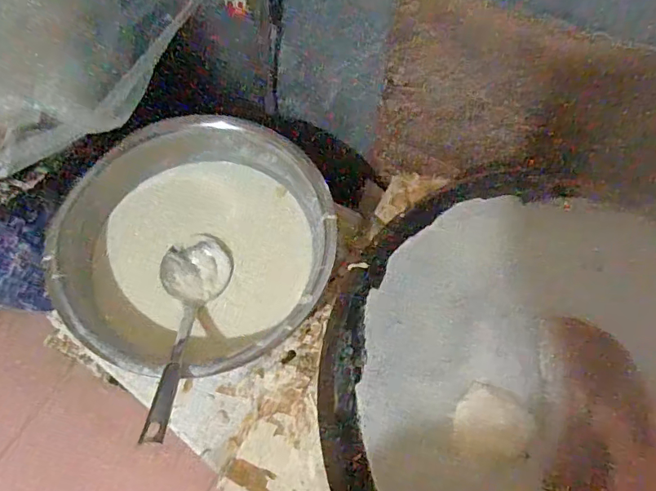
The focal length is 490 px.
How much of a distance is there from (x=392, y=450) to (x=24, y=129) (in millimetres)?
576

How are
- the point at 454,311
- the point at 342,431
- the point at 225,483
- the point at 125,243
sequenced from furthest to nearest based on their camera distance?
the point at 125,243, the point at 225,483, the point at 454,311, the point at 342,431

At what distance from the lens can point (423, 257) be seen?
1.719 ft

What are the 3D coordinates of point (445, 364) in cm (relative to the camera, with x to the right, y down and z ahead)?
(11.6, 11.8, 48.0)

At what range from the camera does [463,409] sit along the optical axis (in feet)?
1.51

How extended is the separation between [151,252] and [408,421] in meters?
0.51

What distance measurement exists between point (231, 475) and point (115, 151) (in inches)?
19.07

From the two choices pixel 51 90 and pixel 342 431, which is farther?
pixel 51 90

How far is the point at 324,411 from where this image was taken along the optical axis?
46.9 cm

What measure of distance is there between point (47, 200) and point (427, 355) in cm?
54.3

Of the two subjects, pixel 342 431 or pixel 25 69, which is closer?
pixel 342 431

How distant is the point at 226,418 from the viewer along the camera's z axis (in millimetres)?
691

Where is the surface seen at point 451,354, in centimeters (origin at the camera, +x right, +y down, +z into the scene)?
(12.3, 10.8, 48.3)

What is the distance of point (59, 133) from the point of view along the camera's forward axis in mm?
644

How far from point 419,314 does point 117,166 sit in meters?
0.49

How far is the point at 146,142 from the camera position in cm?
72.6

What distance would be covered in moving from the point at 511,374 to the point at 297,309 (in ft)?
0.96

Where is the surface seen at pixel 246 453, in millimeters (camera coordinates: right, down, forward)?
(-113, 290, 678)

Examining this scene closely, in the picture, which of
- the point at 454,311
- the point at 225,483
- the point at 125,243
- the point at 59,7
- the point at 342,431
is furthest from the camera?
the point at 125,243

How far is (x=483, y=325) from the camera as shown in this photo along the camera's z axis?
19.36 inches

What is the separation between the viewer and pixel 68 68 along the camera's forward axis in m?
0.63

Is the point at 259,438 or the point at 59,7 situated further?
the point at 259,438

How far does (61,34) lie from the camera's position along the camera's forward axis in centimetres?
60.8
